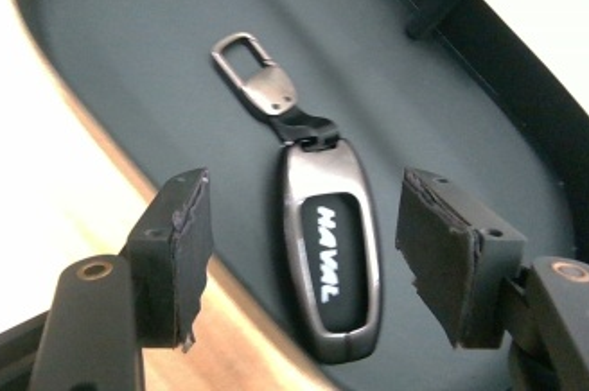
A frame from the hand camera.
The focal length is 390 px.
the key fob at (329, 228) - width:
3.4 cm
true length of the key fob at (329, 228):
8.1 cm
farther of the key fob at (329, 228) and the dark tray:
The dark tray
